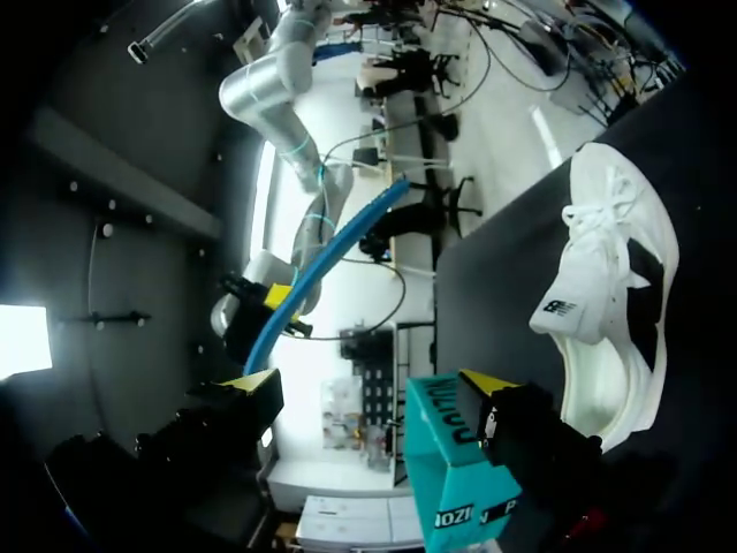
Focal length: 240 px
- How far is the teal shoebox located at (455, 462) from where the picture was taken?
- About 25.5 centimeters
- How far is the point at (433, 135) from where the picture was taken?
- About 307.1 centimeters
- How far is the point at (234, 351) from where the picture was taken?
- About 27.9 centimeters
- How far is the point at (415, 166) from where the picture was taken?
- About 312.0 centimeters
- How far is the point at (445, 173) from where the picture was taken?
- About 278.8 centimeters
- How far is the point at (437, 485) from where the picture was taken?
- About 45.7 centimeters
